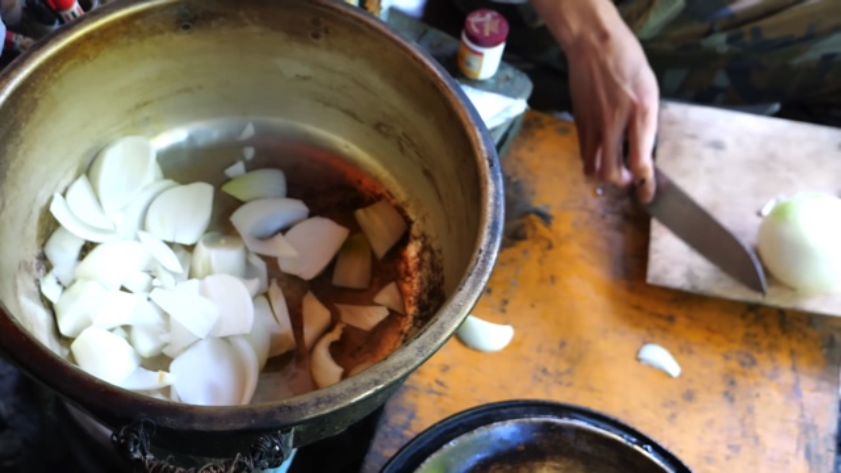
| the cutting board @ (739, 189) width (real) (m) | 0.2 |
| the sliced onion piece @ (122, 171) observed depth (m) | 1.2 |
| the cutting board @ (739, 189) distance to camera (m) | 1.4 |
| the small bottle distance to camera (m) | 1.3 |
